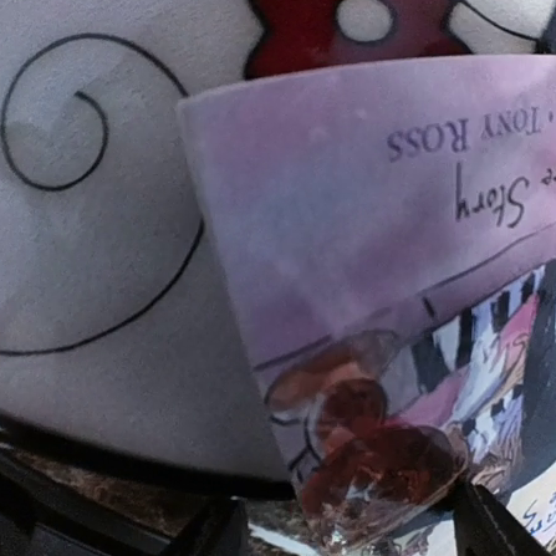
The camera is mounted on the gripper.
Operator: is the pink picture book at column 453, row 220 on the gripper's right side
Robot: Yes
